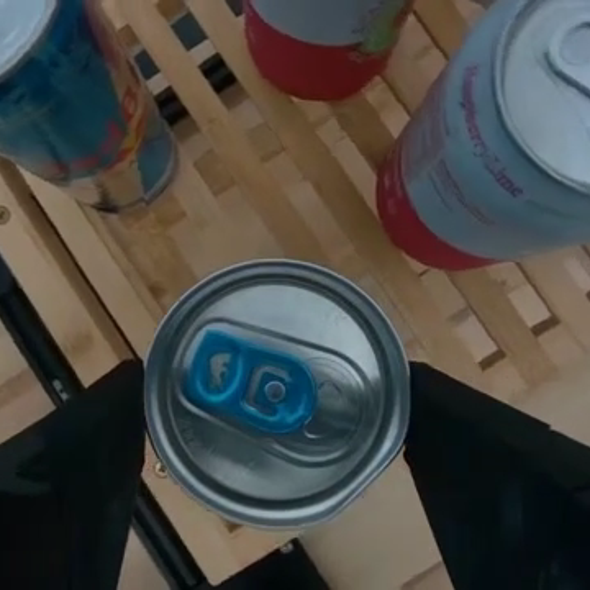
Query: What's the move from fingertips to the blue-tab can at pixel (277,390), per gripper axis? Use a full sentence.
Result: In the tool frame, the blue-tab can at pixel (277,390) is offset from the fingertips by 0.2 cm to the left, 0.3 cm up and 0.5 cm back.
